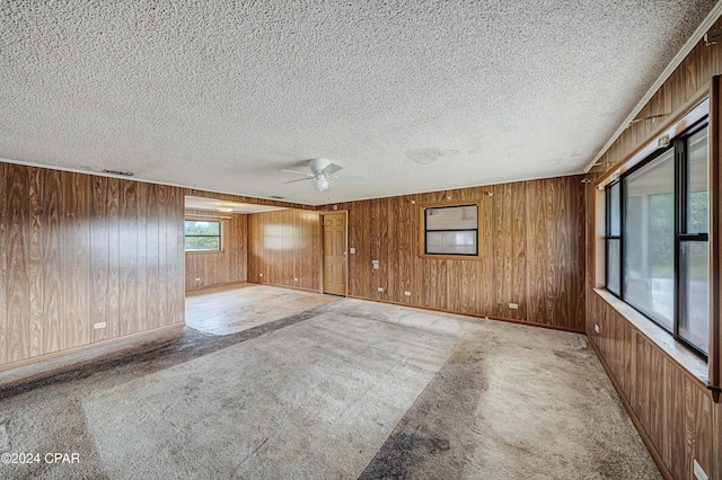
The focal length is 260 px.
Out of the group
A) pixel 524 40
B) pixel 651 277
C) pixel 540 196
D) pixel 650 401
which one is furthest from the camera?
pixel 540 196

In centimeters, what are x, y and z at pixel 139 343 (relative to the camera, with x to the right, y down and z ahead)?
(-309, 144, 369)

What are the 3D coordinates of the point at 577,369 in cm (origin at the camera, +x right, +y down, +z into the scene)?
(230, 138, 282)

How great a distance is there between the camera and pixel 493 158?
3.18 m

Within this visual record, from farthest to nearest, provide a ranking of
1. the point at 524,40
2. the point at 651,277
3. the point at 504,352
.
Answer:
the point at 504,352 > the point at 651,277 > the point at 524,40

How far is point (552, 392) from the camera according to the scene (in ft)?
7.86

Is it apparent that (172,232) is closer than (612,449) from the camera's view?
No

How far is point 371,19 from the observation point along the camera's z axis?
1.15 meters

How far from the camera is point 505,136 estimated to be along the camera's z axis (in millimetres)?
2508

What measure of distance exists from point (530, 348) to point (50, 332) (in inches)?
236

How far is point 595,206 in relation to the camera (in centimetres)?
325

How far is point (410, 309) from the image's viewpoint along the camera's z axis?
5398mm

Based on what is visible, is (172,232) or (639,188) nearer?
(639,188)

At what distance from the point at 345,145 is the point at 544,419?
9.46 ft

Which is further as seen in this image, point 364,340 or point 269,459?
point 364,340

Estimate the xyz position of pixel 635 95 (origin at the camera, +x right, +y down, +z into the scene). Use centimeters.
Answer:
(187, -98, 180)

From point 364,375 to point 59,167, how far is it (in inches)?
176

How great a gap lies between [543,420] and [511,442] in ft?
1.35

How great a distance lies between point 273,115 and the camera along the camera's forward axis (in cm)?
201

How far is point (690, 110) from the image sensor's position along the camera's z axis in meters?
1.37

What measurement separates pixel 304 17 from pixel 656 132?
2234mm

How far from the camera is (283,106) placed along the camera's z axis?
1874 millimetres

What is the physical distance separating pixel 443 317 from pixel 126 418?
4.30 metres
